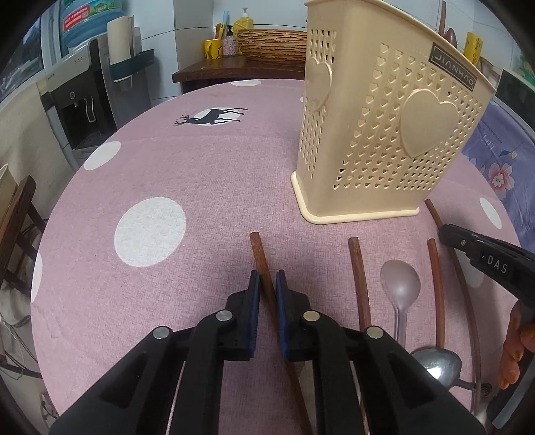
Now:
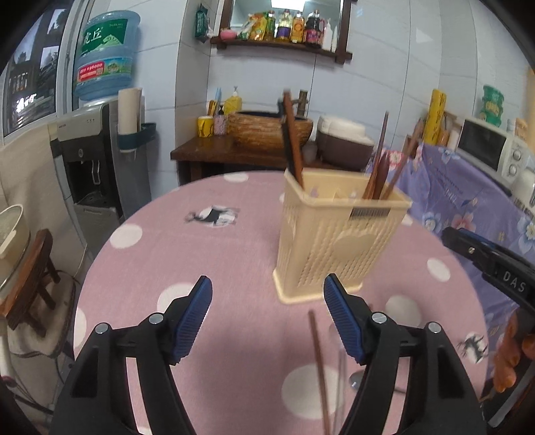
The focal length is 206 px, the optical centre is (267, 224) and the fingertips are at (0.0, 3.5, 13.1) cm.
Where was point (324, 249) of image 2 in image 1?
[386, 117]
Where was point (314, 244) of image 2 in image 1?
[371, 98]
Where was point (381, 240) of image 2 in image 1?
[462, 131]
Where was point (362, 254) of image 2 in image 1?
[437, 147]
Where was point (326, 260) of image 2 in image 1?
[386, 143]
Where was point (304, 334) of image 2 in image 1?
[342, 274]
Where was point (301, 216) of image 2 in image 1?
[344, 29]
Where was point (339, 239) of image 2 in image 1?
[413, 99]
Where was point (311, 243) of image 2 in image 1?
[365, 93]
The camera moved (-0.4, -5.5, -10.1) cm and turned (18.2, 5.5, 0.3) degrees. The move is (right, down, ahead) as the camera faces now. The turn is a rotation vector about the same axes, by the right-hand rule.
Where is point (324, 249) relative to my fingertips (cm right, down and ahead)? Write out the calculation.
Match in image 1: (386, 117)
Lens distortion: too large to triangulate
Estimated depth: about 20.1 cm
Right of the camera: about 5.7 cm
Down from the camera: about 2.5 cm
From the fingertips = (right, down, depth) - fingertips = (5.7, 2.5, 20.1) - (0.0, 3.5, 13.1) = (5.7, -1.0, 7.0) cm
If I closed now, would that point be between the fingertips? no
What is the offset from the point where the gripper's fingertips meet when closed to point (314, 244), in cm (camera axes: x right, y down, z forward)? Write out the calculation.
Match in image 1: (371, 98)
Lens distortion: too large to triangulate
Estimated depth: about 19.6 cm
Right of the camera = (x - centre x) * depth / focal length = (314 - 267) * 19.6 / 206 = 4.5 cm
Down from the camera = (y - centre y) * depth / focal length = (244 - 224) * 19.6 / 206 = 1.9 cm
From the fingertips = (right, down, depth) - fingertips = (4.5, 1.9, 19.6) - (0.0, 3.5, 13.1) = (4.5, -1.6, 6.5) cm
If I closed now, would that point be between the fingertips? no
